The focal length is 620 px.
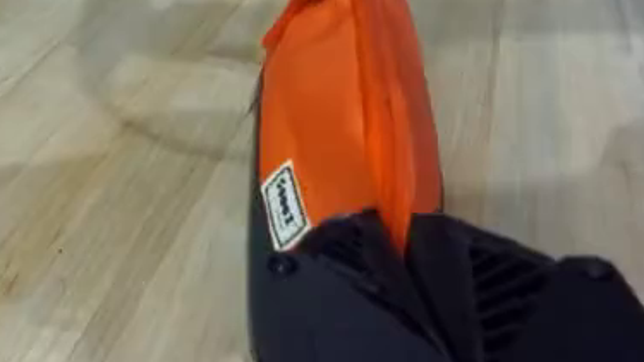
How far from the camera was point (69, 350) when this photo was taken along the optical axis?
0.778 ft

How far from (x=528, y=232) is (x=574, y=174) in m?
0.06

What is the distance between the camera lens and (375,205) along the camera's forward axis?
214mm

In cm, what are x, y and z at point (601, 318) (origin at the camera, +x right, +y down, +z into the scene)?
(5.5, 2.7, 13.1)

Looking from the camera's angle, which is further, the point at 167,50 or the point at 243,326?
the point at 167,50

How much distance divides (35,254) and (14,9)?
0.730 feet

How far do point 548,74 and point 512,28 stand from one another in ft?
0.19

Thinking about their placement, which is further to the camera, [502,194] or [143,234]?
[502,194]

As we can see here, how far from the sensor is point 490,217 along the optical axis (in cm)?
32.7

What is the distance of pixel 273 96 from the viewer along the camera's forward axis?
279mm

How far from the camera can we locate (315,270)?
140mm

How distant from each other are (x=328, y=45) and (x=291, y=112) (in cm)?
3.2

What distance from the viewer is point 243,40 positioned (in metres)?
0.41

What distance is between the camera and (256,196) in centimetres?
28.3

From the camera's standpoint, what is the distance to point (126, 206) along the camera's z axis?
0.29 meters

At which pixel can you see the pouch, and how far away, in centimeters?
(347, 93), 23.6 centimeters

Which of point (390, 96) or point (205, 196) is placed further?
point (205, 196)

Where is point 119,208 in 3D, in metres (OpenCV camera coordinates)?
(-0.098, 0.013, 0.294)
